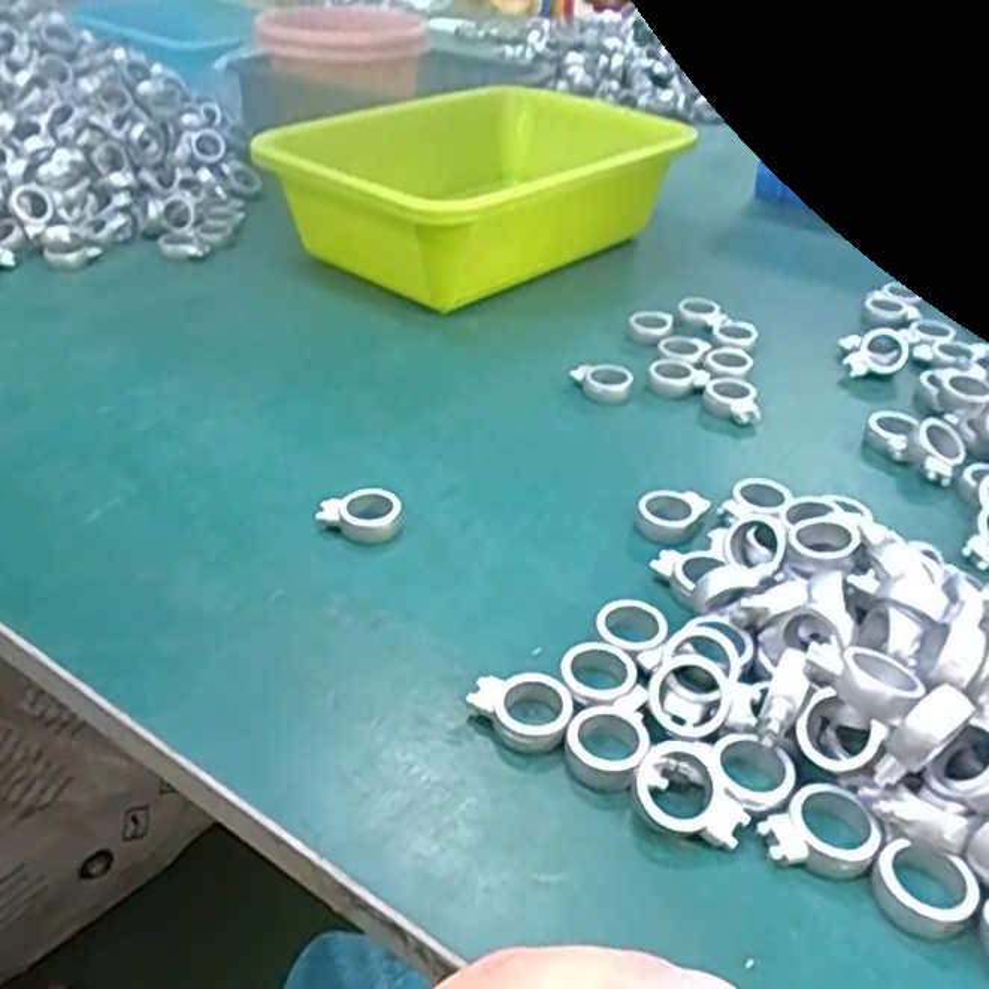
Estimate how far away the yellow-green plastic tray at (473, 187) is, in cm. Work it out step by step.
Edges: (292, 218), (696, 139)
Real size ≈ 28.5 cm
Apparent size = √((696 - 292)² + (218 - 139)²) = 412 px
Focal length ≈ 920 px
Depth = focal length × real size / apparent size = 920 × 28.5 / 412 = 63.6 cm
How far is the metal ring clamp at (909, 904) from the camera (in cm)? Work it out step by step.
Edges: (872, 871), (978, 910)
Real size ≈ 3.1 cm
Apparent size = √((978 - 872)² + (910 - 871)²) = 113 px
Depth = focal length × real size / apparent size = 920 × 3.1 / 113 = 25.2 cm
